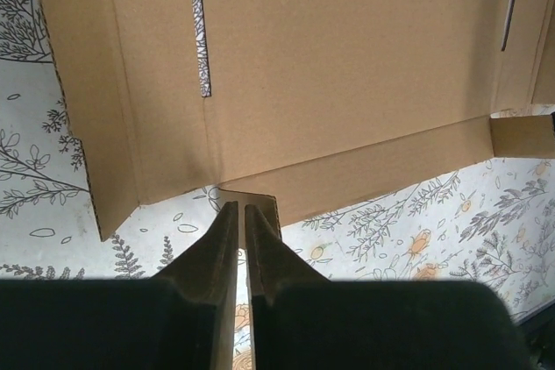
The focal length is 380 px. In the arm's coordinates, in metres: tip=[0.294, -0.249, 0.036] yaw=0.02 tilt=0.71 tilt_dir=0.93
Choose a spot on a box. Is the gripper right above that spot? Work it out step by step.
Box: pixel (380, 45)
Spot straight below the gripper: (217, 187)
Error right in the image ≈ 0.087 m
Error up in the image ≈ 0.060 m
Image right, in the arm's axes = (cos(yaw), sin(yaw)) = (cos(0.02), sin(0.02)) = (1.000, 0.020)
Image up, in the arm's axes = (-sin(yaw), cos(yaw)) = (-0.020, 1.000)
Move = error right × image right + error up × image up = 0.087 × (1.000, 0.020) + 0.060 × (-0.020, 1.000) = (0.086, 0.062) m
Goal = tip + move = (0.294, -0.249) + (0.086, 0.062) = (0.380, -0.187) m
Length of the move = √(0.086² + 0.062²) = 0.106 m
Lined up (within 0.02 m)? 0.106 ≥ 0.02, so no
